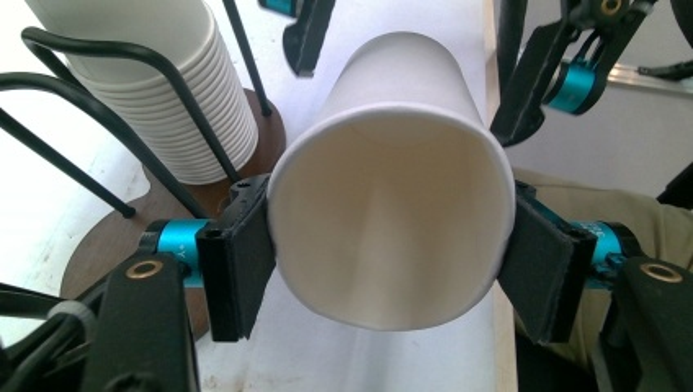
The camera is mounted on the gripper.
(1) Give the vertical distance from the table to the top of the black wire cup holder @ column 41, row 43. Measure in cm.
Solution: 13.3
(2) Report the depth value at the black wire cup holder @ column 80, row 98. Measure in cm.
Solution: 13.2
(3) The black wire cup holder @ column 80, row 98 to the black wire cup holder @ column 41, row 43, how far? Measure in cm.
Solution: 3.8
